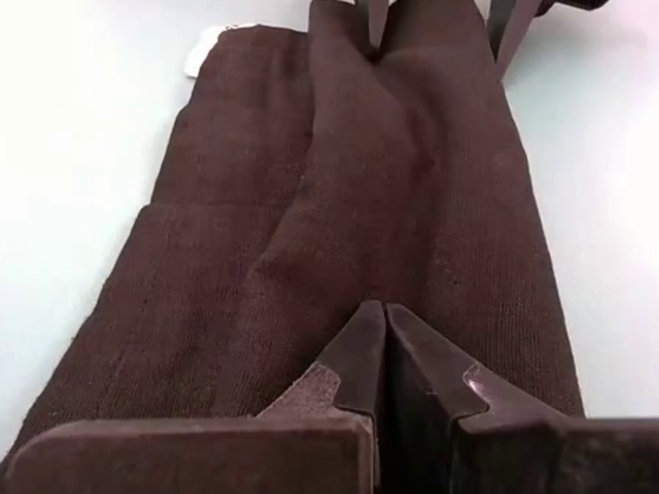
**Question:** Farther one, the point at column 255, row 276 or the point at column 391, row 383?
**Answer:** the point at column 255, row 276

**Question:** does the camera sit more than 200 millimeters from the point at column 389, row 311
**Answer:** no

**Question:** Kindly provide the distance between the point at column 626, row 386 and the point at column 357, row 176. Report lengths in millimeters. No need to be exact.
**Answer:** 95 millimeters

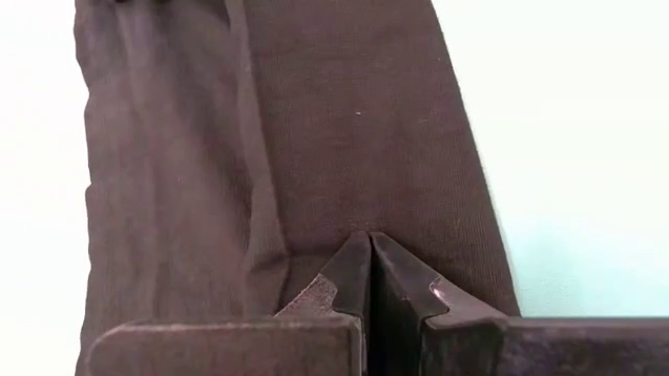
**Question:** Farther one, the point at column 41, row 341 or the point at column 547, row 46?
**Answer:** the point at column 41, row 341

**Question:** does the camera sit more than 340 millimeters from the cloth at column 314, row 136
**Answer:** no

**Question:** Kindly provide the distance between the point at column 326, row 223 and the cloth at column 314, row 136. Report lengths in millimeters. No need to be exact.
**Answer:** 36 millimeters

